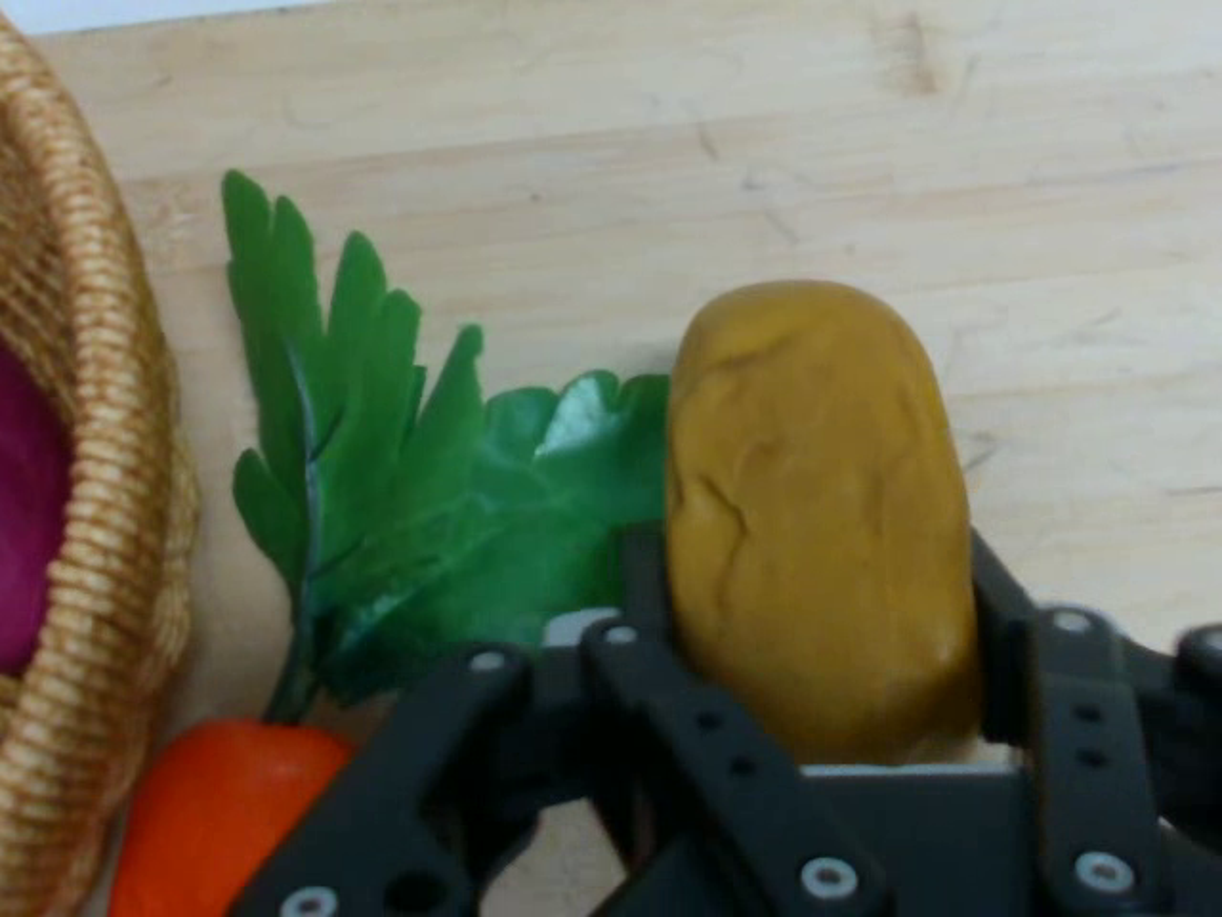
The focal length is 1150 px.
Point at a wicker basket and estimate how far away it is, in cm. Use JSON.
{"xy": [115, 480], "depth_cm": 15.7}
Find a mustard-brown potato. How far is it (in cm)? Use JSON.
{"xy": [812, 497], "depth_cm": 16.4}
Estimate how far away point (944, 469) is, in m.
0.168
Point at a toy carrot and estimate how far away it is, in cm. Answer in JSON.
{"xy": [212, 824], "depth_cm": 17.8}
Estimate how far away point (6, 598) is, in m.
0.188
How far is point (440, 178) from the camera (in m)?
0.260
